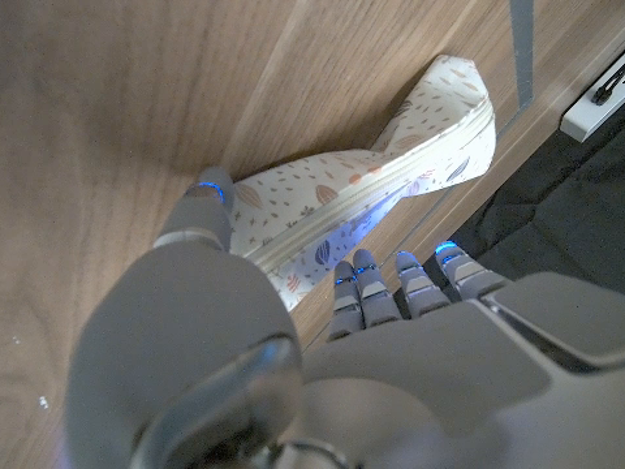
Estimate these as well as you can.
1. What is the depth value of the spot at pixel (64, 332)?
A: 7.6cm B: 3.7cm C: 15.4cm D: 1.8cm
C
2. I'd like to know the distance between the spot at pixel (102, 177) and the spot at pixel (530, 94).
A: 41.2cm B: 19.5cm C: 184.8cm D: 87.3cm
A
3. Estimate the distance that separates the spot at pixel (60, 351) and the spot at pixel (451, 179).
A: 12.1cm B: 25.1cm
B
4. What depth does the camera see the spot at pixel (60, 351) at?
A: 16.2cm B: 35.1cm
A
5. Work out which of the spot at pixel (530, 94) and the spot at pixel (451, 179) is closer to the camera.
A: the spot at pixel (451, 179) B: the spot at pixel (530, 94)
A
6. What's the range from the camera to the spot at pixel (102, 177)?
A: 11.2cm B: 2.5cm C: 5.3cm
A
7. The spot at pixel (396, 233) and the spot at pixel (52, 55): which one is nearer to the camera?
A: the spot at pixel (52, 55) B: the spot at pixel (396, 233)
A
